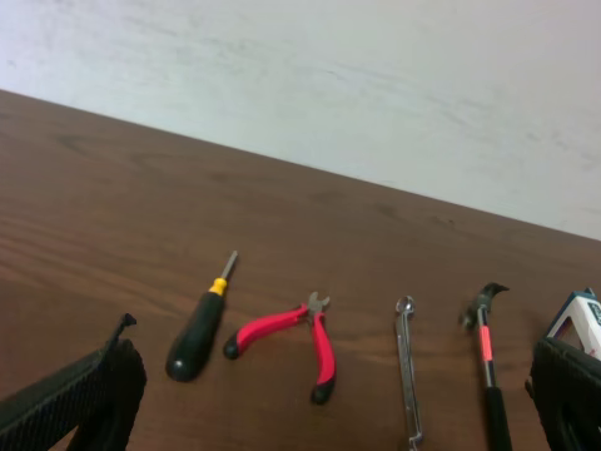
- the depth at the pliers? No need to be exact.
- The camera is 31 centimetres from the pliers.
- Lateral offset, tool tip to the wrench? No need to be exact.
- Best guess: 7 centimetres right.
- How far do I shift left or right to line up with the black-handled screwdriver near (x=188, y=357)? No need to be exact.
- 10 centimetres left, approximately.
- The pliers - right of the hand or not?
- No.
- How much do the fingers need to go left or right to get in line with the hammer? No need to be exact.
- Probably 14 centimetres right.
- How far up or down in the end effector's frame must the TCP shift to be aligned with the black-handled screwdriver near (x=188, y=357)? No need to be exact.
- Go 12 centimetres down.
